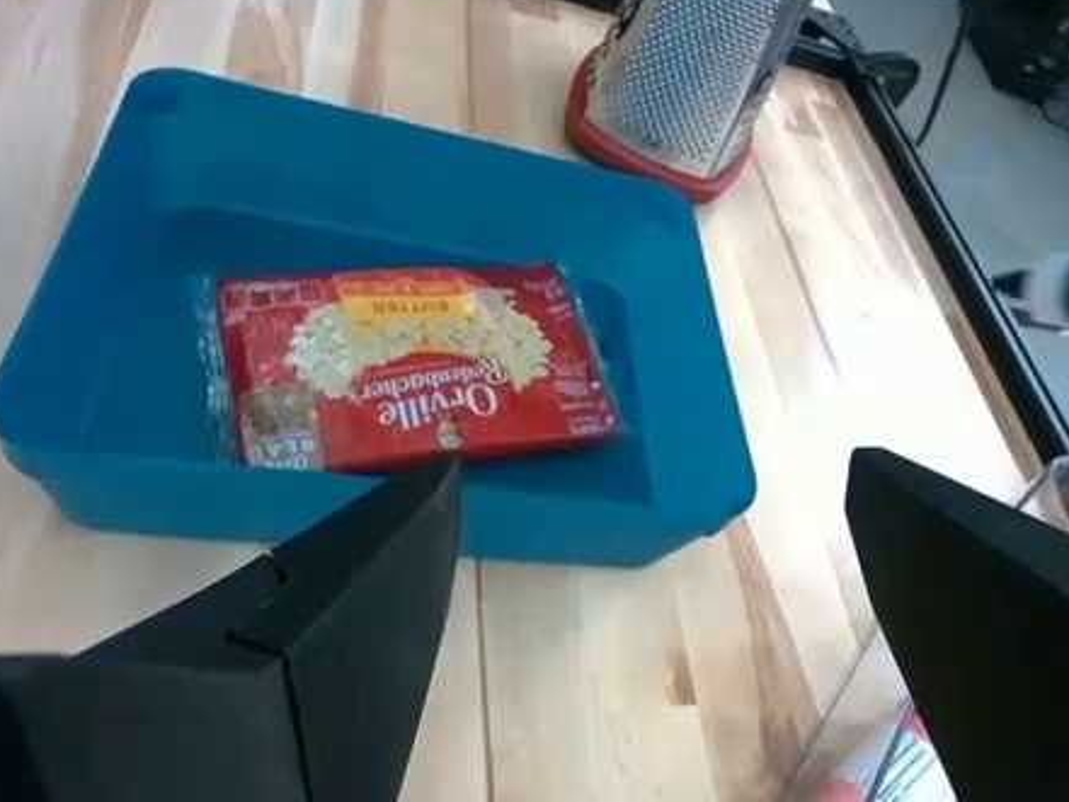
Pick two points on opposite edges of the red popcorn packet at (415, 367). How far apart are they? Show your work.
Real size ≈ 16.8 cm
Opposite edges: (211, 381), (598, 356)
Size in the image = √((598 − 211)² + (381 − 356)²) = 388 px
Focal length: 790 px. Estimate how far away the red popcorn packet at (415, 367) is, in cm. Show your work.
Distance = focal length × real size / size in the image = 790 × 16.8 / 388 = 34.2 cm
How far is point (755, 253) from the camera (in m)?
0.511
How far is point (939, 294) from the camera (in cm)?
56.1
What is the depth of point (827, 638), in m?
0.356
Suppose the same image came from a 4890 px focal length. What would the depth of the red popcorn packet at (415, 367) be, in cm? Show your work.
Distance = focal length × real size / size in the image = 4890 × 16.8 / 388 = 211.7 cm
